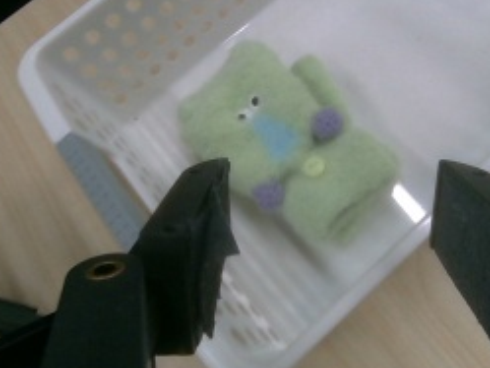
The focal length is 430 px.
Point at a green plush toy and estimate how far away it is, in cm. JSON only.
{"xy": [266, 117], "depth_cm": 22.3}
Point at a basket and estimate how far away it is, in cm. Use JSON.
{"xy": [459, 18], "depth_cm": 27.7}
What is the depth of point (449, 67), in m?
0.266
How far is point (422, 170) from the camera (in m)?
0.245
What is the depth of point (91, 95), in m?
0.264
